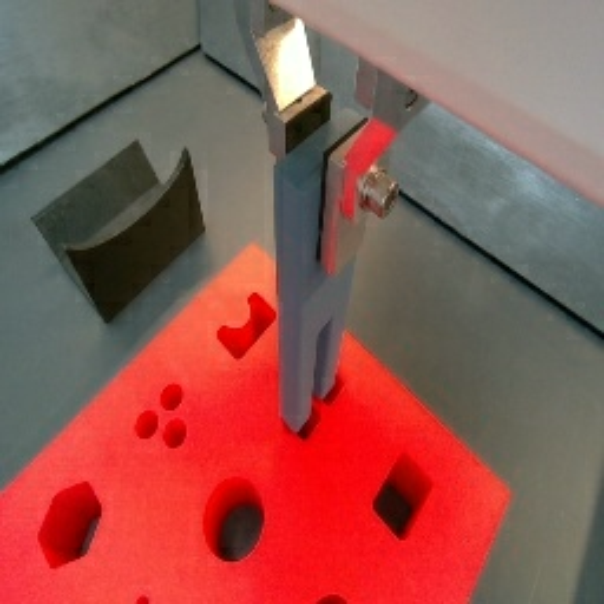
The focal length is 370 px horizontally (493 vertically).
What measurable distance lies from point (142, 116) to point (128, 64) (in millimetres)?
74

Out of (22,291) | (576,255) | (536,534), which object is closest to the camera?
(536,534)

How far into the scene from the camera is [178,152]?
444 millimetres

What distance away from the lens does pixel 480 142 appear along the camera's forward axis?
1.175ft

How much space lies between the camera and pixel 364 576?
20.2 centimetres

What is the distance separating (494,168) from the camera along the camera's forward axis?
35.4 cm

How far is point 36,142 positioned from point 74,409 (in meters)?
0.290

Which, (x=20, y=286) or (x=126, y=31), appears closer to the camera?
(x=20, y=286)

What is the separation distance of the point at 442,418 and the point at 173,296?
0.250m

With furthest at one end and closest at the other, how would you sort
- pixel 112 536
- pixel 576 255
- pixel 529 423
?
pixel 576 255
pixel 529 423
pixel 112 536

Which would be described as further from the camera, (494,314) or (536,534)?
(494,314)

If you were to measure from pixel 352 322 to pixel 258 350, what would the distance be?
0.106 m

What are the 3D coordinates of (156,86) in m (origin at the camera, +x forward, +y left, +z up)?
(0.508, 0.191, 0.227)

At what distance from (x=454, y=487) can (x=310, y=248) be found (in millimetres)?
159

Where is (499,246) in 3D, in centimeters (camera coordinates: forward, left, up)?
(36.0, -20.0, 4.3)

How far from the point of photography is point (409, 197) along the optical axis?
40.8 cm

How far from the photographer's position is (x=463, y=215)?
37.5 cm

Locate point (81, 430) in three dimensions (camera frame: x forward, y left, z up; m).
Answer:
(0.238, 0.139, -0.062)

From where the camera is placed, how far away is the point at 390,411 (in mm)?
244

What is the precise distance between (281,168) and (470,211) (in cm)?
30.9

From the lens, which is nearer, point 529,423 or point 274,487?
point 274,487

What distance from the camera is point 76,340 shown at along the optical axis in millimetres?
327

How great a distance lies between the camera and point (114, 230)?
0.381m
